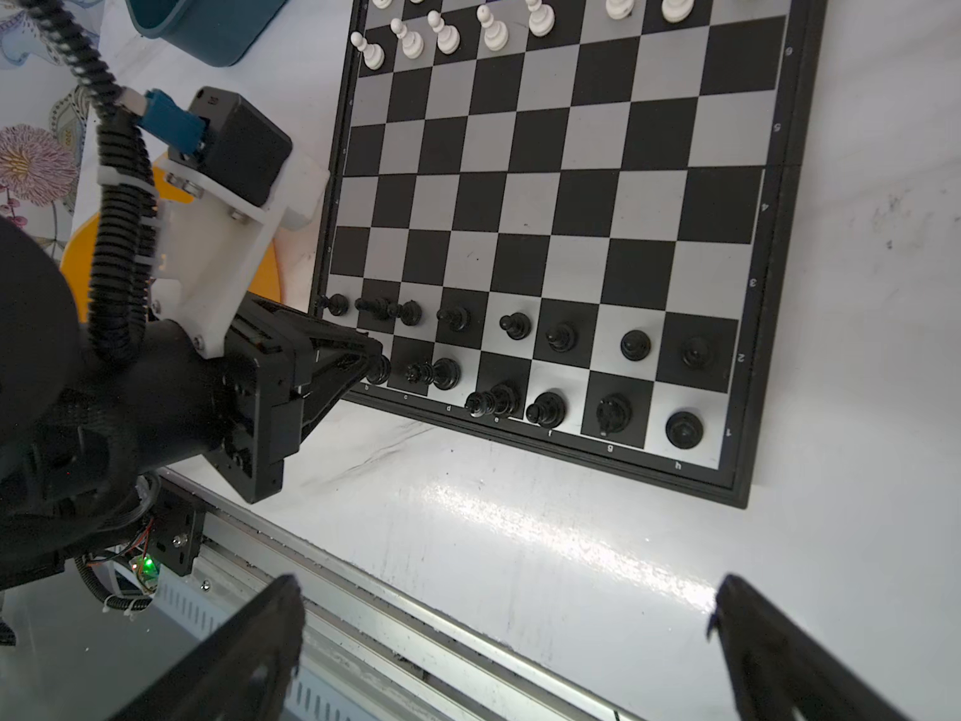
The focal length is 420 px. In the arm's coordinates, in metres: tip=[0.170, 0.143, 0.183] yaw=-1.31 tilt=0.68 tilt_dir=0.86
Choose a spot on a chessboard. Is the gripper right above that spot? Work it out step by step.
Chessboard: at (565, 185)
Spot straight below the gripper: (617, 478)
Gap right in the image ≈ -0.026 m
Gap up in the image ≈ 0.160 m
Image right, in the arm's axes = (cos(yaw), sin(yaw)) = (cos(-1.31), sin(-1.31)) = (0.258, -0.966)
Image up, in the arm's axes = (-sin(yaw), cos(yaw)) = (0.966, 0.258)
Move = gap right × image right + gap up × image up = -0.026 × (0.258, -0.966) + 0.160 × (0.966, 0.258) = (0.148, 0.066) m
Goal = tip + move = (0.170, 0.143) + (0.148, 0.066) = (0.318, 0.209) m
Distance to move = √(0.148² + 0.066²) = 0.162 m
Lined up (within 0.02 m)? 0.162 ≥ 0.02, so no
